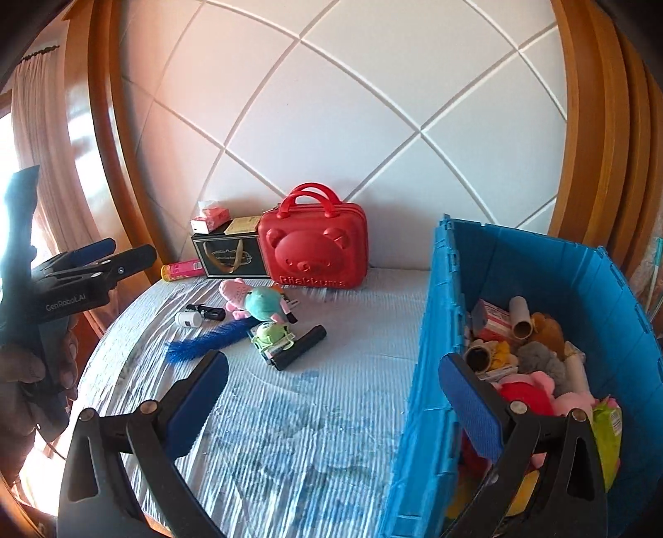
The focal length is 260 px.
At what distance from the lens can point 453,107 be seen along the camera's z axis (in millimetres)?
495

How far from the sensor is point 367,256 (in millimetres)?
716

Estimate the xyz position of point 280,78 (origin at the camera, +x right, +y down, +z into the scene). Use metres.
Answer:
(-0.141, -0.567, 0.539)

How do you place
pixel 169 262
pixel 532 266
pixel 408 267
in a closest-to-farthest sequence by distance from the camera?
pixel 532 266
pixel 408 267
pixel 169 262

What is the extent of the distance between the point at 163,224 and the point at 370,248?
2.998 ft

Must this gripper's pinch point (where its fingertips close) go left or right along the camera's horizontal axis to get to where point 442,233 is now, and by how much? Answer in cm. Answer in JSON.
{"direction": "right", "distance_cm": 18.8}

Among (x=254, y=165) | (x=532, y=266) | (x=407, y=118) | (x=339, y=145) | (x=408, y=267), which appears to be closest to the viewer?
(x=532, y=266)

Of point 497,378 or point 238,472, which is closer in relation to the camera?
point 497,378

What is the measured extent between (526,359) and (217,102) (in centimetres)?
103.2

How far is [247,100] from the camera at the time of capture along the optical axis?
59.2 cm

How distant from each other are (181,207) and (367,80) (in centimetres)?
83.4

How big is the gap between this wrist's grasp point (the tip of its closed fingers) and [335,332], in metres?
0.520

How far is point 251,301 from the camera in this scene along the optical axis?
2.042 feet

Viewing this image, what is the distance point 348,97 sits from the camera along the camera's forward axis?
1.799 ft

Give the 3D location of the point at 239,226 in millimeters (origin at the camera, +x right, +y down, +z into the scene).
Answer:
(-291, -174, 763)

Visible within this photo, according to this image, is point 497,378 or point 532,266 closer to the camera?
point 497,378

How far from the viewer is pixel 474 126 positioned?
20.04 inches

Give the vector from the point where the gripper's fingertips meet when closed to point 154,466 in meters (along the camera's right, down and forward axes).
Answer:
(-0.051, 0.016, -0.085)

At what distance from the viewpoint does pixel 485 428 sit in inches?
2.69

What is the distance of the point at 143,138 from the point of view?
2.312 feet

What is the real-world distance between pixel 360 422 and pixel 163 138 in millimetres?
1104

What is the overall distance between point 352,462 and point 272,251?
1.861ft

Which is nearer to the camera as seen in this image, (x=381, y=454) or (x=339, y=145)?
(x=381, y=454)

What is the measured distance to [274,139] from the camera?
66.3cm

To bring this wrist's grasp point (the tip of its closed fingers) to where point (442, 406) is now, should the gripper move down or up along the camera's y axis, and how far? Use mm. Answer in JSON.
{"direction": "down", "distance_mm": 66}

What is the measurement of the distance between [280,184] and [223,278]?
0.396m

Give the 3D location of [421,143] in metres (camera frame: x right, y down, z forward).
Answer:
(0.243, -0.369, 0.585)
